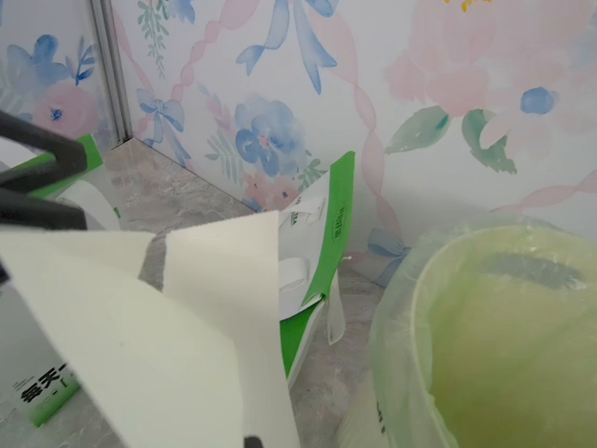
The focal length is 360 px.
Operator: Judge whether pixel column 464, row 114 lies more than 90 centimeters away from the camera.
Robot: No.
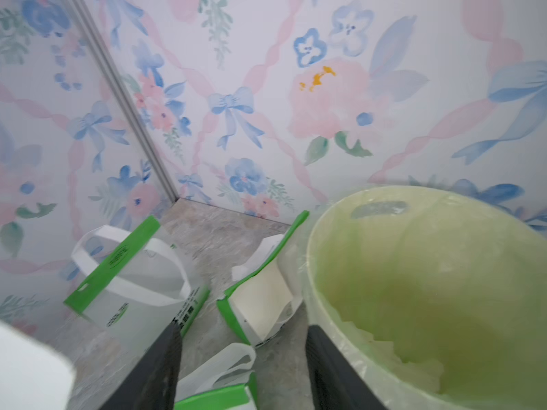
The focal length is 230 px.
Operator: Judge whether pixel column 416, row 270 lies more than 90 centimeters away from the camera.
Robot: No.
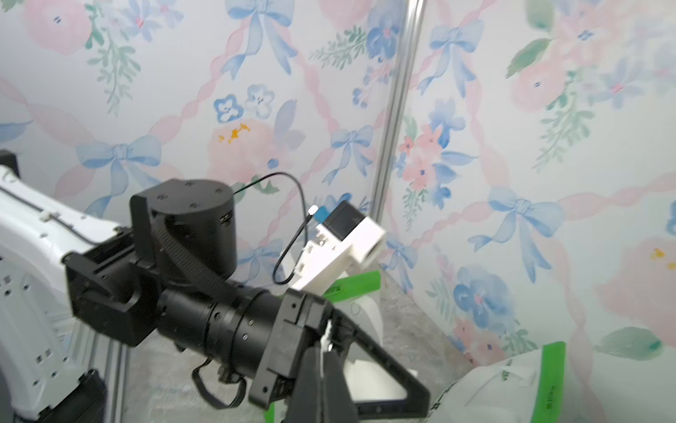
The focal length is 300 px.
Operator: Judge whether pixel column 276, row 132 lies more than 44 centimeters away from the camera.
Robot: Yes.
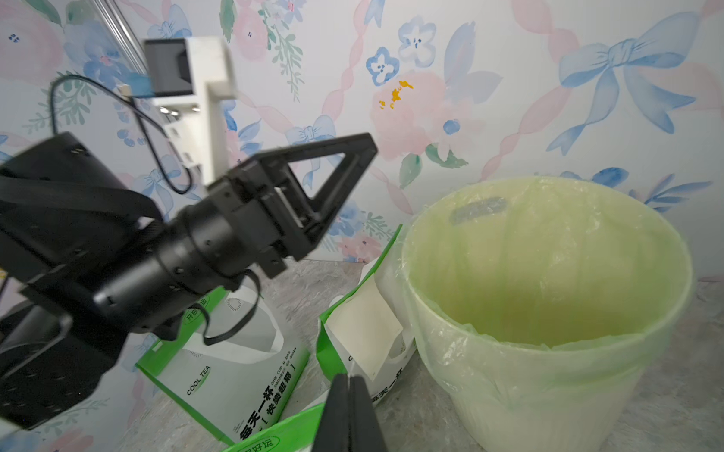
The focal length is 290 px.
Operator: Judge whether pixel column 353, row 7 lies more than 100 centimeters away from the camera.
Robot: No.
